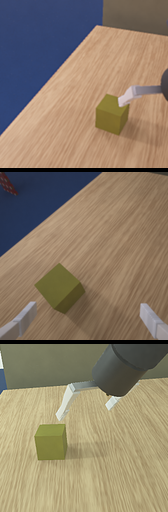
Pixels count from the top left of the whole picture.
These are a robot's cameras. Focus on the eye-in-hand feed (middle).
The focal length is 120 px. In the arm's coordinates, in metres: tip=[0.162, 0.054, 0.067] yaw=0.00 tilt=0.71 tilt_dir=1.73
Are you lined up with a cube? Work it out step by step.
Cube: at (60, 288)
Spot straight below the gripper: (95, 317)
Gap right in the image ≈ -0.042 m
Gap up in the image ≈ 0.030 m
Image right, in the arm's axes = (cos(yaw), sin(yaw)) = (cos(0.00), sin(0.00)) = (1.000, 0.000)
Image up, in the arm's axes = (-sin(yaw), cos(yaw)) = (0.000, 1.000)
Move = gap right × image right + gap up × image up = -0.042 × (1.000, 0.000) + 0.030 × (0.000, 1.000) = (-0.042, 0.030) m
New position = tip + move = (0.162, 0.054) + (-0.042, 0.030) = (0.120, 0.084) m
Length of the move = √((-0.042)² + 0.030²) = 0.052 m
Lined up (within 0.02 m)? 0.052 ≥ 0.02, so no
